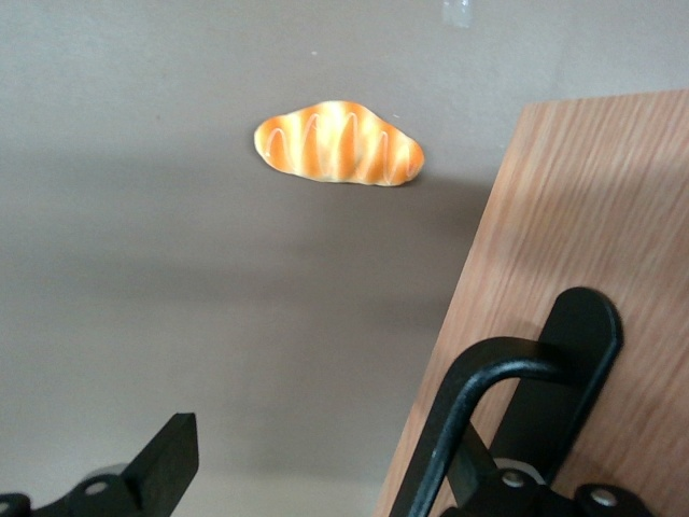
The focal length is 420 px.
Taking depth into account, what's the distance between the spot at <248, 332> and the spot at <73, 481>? Around 0.261 m.
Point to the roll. <339, 144>
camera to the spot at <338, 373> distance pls Around 0.421 m.
